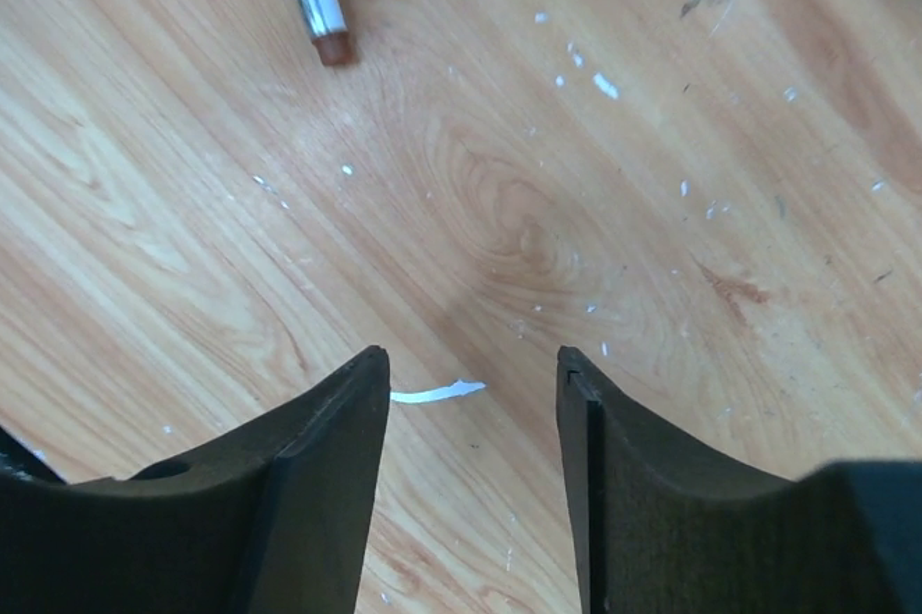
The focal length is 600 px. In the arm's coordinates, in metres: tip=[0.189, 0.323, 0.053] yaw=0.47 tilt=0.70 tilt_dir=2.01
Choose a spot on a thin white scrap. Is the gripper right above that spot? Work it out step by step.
Thin white scrap: pixel (463, 389)
Going straight down, the gripper lands at: (473, 324)
Error right in the image ≈ -0.004 m
Error up in the image ≈ -0.021 m
Image right, in the arm's axes = (cos(yaw), sin(yaw)) = (cos(0.47), sin(0.47)) = (0.892, 0.453)
Image up, in the arm's axes = (-sin(yaw), cos(yaw)) = (-0.453, 0.892)
Move = error right · image right + error up · image up = -0.004 · (0.892, 0.453) + (-0.021) · (-0.453, 0.892) = (0.006, -0.021) m
Target = tip + move = (0.189, 0.323) + (0.006, -0.021) = (0.195, 0.302) m
Length of the move = √(0.006² + (-0.021)²) = 0.022 m
Lined up (within 0.02 m)? 0.022 ≥ 0.02, so no
